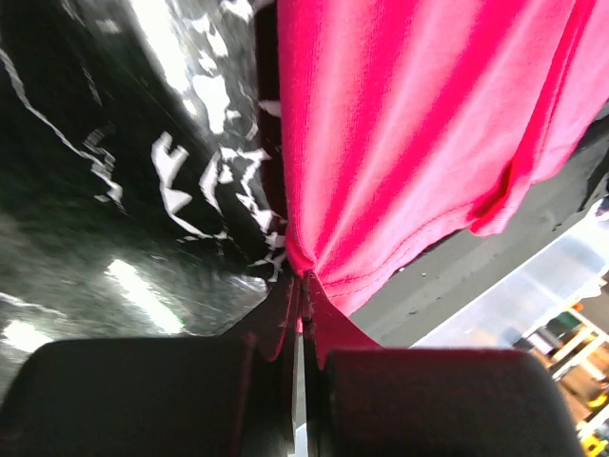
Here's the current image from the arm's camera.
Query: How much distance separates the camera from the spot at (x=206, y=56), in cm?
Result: 8.2
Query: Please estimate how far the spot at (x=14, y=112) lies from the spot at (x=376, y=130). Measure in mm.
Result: 93
